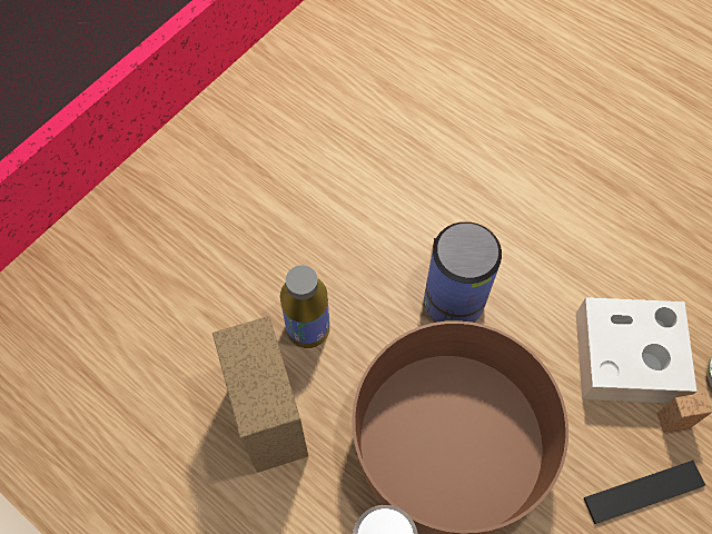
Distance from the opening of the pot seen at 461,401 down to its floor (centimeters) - 8 cm
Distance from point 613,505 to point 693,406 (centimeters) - 12 cm
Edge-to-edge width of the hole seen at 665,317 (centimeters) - 2 cm
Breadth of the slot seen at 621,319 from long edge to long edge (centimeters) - 1 cm
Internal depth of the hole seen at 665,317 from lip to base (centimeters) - 3 cm
